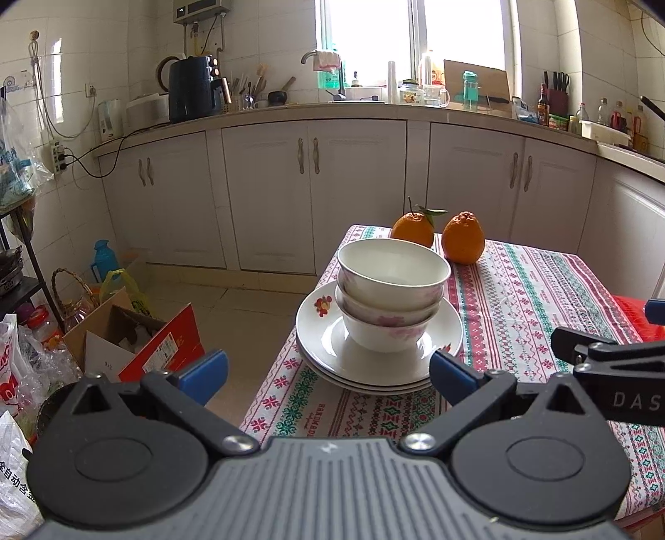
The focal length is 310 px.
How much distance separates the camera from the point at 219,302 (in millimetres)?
1441

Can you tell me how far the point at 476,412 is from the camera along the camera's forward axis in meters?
0.068

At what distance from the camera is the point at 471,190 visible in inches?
42.35

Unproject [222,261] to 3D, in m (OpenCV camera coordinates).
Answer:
(-0.530, -0.088, 1.477)

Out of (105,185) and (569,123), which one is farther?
(105,185)

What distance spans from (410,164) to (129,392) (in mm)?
1164

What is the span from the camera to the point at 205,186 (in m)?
1.279

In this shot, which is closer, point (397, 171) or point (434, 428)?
point (434, 428)

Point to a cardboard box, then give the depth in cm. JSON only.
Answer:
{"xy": [133, 337], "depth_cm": 90.1}

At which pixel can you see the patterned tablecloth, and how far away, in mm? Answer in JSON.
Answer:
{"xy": [520, 299], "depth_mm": 429}

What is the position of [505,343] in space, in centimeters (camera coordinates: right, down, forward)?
(22.8, 8.3, 34.8)

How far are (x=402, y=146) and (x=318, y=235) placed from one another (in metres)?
0.506

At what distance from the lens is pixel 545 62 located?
1.035 m

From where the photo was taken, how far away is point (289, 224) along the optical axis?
130.3cm

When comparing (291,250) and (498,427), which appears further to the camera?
(291,250)

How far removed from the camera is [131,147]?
1.222 meters

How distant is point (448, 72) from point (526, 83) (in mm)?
458

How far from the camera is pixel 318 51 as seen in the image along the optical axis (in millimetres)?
1148

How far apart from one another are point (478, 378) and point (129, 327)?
1075 millimetres
